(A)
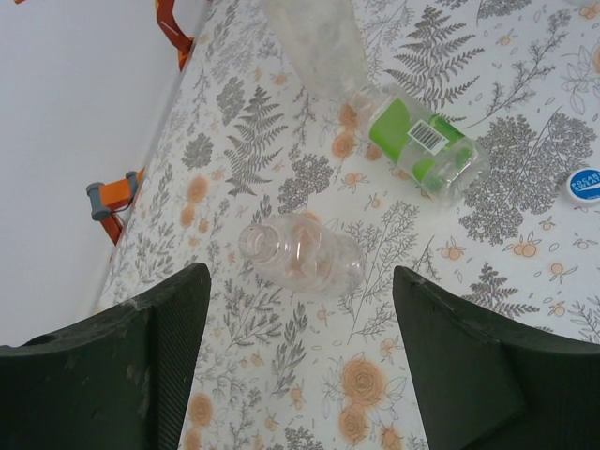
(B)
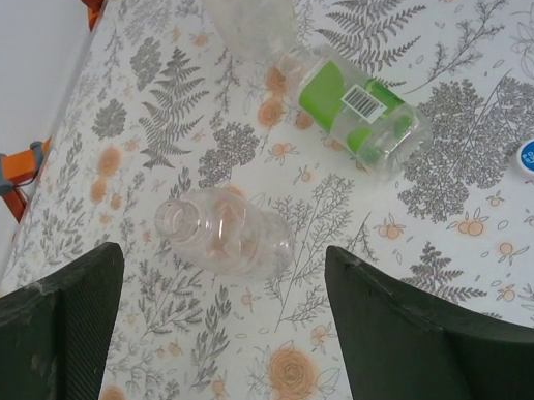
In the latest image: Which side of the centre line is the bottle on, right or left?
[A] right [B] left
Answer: [A] right
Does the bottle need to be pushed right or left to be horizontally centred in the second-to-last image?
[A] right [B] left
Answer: [B] left
